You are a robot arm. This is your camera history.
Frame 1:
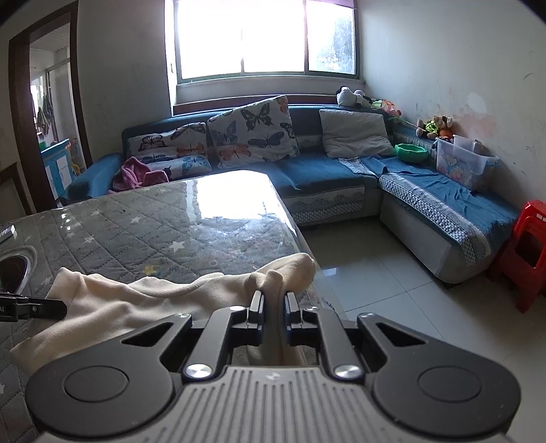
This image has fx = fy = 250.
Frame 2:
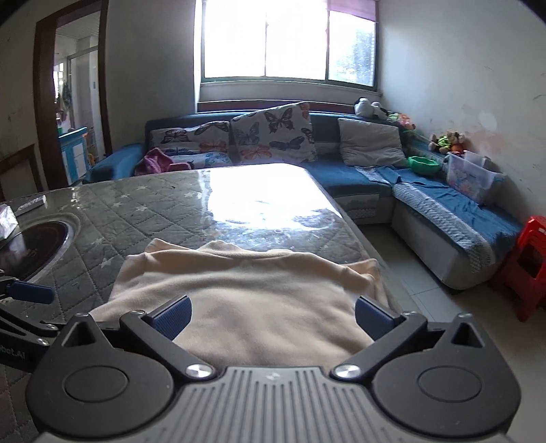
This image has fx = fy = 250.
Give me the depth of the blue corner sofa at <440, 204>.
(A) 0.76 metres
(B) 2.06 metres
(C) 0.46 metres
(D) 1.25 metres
(D) 1.25 metres
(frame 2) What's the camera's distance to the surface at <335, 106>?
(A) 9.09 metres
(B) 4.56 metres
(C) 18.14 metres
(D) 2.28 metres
(D) 2.28 metres
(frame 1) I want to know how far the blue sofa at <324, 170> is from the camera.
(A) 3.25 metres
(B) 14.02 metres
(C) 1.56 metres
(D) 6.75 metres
(C) 1.56 metres
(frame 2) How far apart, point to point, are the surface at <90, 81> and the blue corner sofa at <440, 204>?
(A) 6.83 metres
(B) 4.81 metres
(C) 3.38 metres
(B) 4.81 metres
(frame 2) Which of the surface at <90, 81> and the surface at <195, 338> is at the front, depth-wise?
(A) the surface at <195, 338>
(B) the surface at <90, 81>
(A) the surface at <195, 338>
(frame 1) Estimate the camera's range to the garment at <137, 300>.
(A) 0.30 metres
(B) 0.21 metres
(B) 0.21 metres
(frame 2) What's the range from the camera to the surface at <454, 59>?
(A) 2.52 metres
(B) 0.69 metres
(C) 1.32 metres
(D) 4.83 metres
(C) 1.32 metres
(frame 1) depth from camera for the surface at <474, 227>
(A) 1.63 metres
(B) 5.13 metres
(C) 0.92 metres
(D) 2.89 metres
(C) 0.92 metres
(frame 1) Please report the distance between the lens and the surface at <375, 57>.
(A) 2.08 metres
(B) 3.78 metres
(A) 2.08 metres
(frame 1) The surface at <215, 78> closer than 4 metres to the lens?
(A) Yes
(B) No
(A) Yes
